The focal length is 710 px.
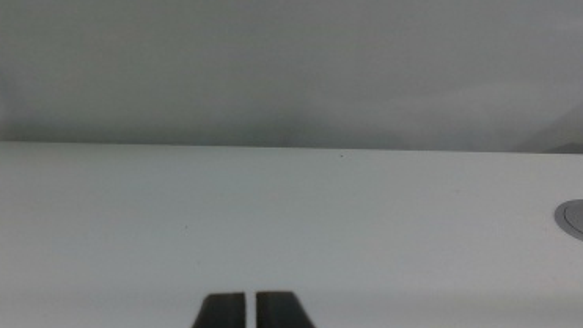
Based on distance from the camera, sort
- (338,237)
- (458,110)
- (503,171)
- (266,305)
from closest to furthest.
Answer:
(266,305) < (338,237) < (503,171) < (458,110)

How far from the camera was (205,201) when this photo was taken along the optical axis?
1.674 feet

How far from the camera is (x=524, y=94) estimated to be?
0.605 meters

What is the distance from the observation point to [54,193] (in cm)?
51.1

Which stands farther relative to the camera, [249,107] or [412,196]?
[249,107]

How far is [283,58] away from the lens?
57.3cm

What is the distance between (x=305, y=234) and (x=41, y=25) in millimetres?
268

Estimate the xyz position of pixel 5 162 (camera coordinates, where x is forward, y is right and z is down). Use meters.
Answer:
(0.551, -0.229, -0.001)

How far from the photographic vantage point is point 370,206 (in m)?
0.514

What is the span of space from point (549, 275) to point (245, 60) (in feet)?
0.893

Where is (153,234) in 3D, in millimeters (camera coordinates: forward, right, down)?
(471, -93, 48)

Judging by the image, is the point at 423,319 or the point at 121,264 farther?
the point at 121,264

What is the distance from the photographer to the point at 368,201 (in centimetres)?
51.8

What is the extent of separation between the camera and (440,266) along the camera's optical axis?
17.85 inches

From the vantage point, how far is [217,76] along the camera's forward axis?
0.577 metres

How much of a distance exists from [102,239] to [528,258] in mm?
273

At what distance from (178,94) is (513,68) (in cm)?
27.1

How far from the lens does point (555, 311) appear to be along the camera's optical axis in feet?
1.379

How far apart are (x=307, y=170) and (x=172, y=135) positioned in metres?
0.127

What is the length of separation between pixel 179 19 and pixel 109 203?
0.156 metres

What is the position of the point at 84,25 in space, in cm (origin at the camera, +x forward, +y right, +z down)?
(54.8, -16.4, -10.9)

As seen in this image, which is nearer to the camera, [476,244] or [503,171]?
[476,244]

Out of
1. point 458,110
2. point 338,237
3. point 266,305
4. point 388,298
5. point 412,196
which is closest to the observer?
point 266,305
